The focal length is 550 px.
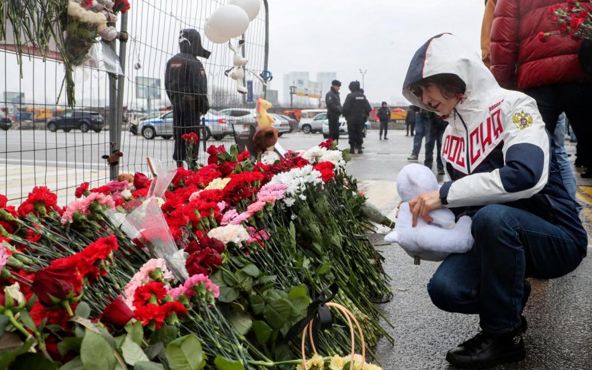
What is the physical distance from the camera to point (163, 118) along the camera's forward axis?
470cm

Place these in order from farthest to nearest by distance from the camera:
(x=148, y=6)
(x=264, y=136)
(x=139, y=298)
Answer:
1. (x=264, y=136)
2. (x=148, y=6)
3. (x=139, y=298)

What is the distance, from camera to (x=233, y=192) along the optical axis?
238 centimetres

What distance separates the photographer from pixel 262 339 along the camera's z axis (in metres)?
1.73

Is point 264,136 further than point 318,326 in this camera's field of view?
Yes

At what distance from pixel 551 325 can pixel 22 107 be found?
3058 millimetres

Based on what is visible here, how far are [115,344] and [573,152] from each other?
14648 millimetres

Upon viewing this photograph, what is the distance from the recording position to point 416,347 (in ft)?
8.05

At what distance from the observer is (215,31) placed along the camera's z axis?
16.5 ft

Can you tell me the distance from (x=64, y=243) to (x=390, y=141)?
20823 mm

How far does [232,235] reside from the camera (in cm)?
186

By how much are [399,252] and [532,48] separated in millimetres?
1686

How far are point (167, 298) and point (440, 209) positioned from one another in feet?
4.25

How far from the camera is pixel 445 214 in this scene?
2282 mm

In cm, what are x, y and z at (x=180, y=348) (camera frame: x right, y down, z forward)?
(-28, 40, 134)

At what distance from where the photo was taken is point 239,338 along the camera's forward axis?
5.51ft

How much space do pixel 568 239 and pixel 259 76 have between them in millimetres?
4580

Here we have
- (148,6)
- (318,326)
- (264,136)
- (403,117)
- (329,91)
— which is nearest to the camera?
(318,326)

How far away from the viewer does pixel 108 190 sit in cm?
203

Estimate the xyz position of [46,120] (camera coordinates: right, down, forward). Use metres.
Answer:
(-1.62, -0.42, 3.55)

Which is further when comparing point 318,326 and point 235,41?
point 235,41

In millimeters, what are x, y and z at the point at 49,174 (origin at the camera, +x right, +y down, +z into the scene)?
(-4056, -179, 8973)

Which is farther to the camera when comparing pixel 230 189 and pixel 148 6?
pixel 148 6
